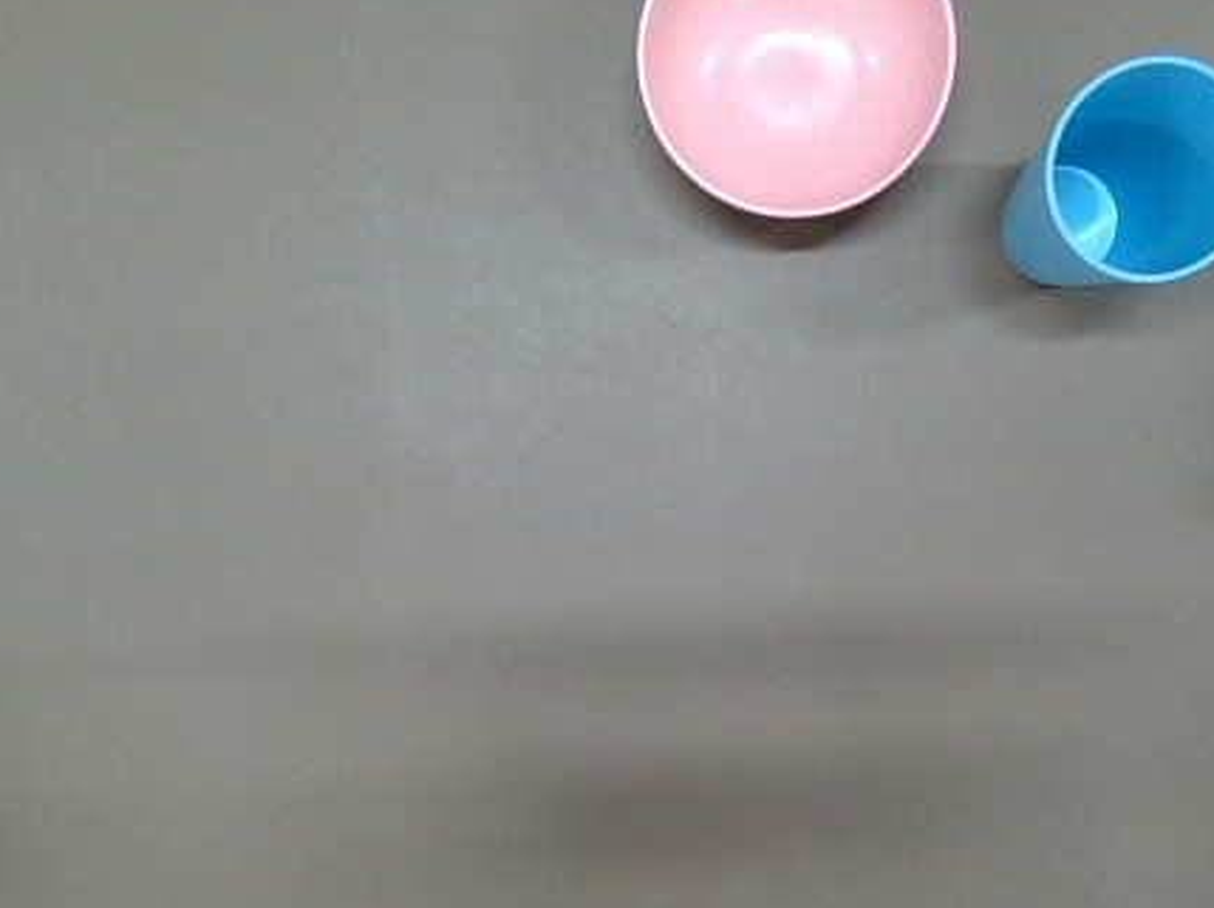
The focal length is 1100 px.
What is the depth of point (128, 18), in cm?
52.4
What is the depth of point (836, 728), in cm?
56.1
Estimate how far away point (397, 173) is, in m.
0.530
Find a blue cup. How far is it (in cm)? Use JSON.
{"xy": [1144, 188], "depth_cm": 49.3}
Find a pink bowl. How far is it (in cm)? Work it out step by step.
Pixel: (796, 41)
Edges: (640, 69), (952, 69)
Span in the image = 952 − 640 = 312 px
Actual span ≈ 13.6 cm
Distance from the camera = focal length × actual span / span in the image = 1100 × 13.6 / 312 = 47.9 cm
